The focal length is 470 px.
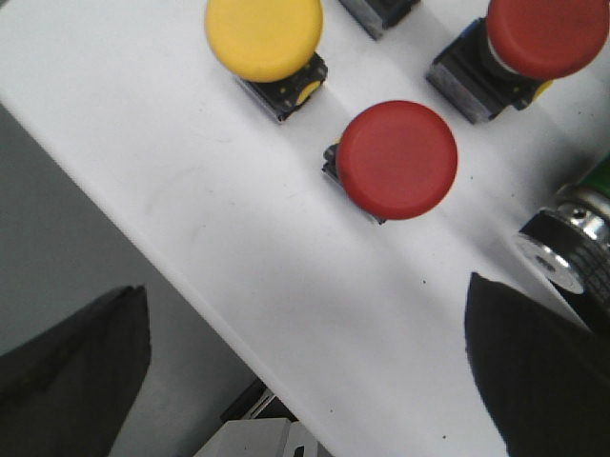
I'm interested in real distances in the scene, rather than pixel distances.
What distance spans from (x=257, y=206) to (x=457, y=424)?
0.448 feet

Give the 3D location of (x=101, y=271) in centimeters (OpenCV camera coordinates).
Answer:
(-42.7, 13.5, 98.2)

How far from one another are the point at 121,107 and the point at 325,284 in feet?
0.417

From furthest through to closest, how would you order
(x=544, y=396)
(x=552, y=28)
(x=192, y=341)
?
(x=192, y=341), (x=552, y=28), (x=544, y=396)

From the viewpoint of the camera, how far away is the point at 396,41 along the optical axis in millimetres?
221

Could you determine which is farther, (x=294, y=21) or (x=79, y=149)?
(x=79, y=149)

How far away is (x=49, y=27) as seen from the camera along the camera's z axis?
0.223 metres

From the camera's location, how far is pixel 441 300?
21.8 cm

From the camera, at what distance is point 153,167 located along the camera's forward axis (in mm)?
221

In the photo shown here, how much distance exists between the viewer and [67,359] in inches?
2.77

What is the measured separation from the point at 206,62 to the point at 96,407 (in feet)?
0.577

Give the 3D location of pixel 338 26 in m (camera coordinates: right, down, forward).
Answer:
(0.016, -0.086, 0.222)

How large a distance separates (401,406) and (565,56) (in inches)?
6.31

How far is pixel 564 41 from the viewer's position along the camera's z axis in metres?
0.146

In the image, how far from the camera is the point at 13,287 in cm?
97.8

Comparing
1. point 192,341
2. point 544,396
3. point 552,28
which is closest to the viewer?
point 544,396

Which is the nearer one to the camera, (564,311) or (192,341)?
(564,311)

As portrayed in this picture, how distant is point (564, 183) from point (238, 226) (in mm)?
153

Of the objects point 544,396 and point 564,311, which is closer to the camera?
point 544,396

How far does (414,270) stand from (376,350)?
4.1 centimetres

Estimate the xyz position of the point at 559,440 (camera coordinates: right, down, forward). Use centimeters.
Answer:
(3.9, 3.6, 7.3)

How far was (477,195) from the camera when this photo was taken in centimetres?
21.9

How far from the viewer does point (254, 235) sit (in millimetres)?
219
